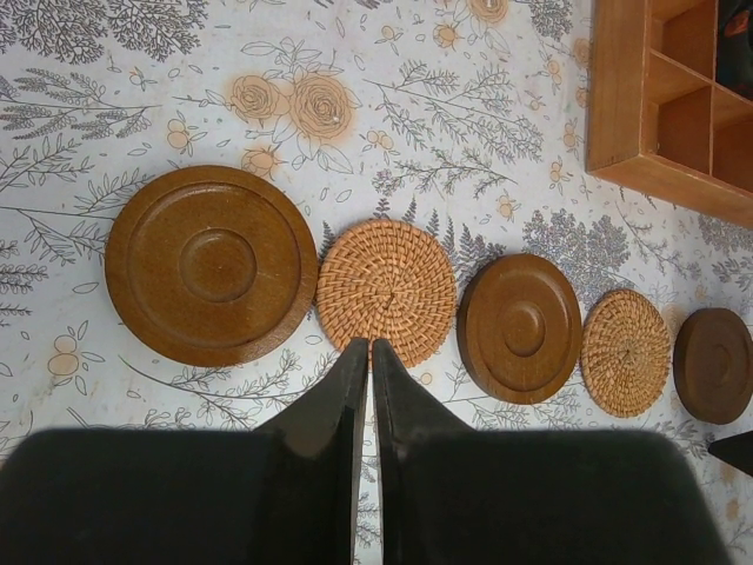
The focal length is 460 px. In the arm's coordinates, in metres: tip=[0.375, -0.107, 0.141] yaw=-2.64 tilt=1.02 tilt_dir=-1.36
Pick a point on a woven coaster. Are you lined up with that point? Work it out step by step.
Woven coaster: at (385, 287)
Spot straight below the gripper: (280, 337)
Offset right in the picture ≈ 0.067 m
Offset up in the picture ≈ 0.031 m
Picture right, in the arm's axes = (cos(yaw), sin(yaw)) = (cos(-2.64), sin(-2.64)) = (-0.877, -0.481)
Picture up, in the arm's axes = (-sin(yaw), cos(yaw)) = (0.481, -0.877)
Move = offset right * picture right + offset up * picture up = 0.067 * (-0.877, -0.481) + 0.031 * (0.481, -0.877) = (-0.044, -0.059) m
Goal = tip + move = (0.375, -0.107) + (-0.044, -0.059) = (0.331, -0.166) m
Distance to move = sqrt((-0.044)^2 + (-0.059)^2) = 0.074 m
Lined up (within 0.02 m)? 0.074 >= 0.02, so no
